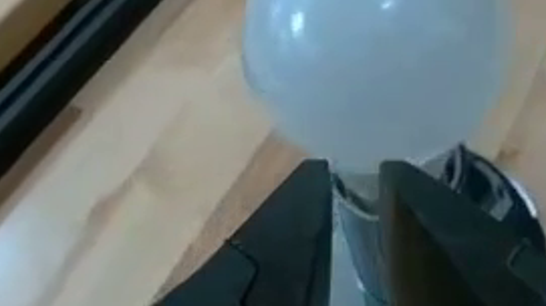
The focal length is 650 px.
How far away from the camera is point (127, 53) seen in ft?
1.109

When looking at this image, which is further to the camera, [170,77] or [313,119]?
[170,77]

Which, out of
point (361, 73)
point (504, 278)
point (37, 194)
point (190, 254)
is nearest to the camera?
point (504, 278)

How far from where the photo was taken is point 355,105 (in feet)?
0.408

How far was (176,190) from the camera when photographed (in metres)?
0.287

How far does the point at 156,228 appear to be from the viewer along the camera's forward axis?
0.918 ft

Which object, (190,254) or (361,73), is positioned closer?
(361,73)

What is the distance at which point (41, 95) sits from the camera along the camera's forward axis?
315 millimetres

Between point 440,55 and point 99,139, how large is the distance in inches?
8.74

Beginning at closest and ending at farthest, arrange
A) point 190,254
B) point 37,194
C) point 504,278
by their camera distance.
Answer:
point 504,278
point 190,254
point 37,194

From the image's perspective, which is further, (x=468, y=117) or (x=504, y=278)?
(x=468, y=117)

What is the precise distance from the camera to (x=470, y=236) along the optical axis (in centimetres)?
7.6

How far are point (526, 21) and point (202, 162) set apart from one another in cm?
16.2

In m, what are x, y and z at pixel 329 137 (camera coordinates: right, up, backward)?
(0.011, 0.003, -0.130)

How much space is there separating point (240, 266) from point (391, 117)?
64 mm

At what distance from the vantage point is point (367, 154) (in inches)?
5.14

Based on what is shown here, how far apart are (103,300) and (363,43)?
0.186 m

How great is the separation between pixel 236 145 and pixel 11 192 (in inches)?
4.20

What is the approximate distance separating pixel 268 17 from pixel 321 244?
2.63 inches

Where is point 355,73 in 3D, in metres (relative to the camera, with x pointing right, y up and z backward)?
(0.016, 0.015, -0.122)

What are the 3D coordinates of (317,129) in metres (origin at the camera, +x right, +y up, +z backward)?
(0.009, 0.005, -0.129)

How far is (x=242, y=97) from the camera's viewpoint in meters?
0.307

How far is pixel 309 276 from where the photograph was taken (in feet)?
0.221
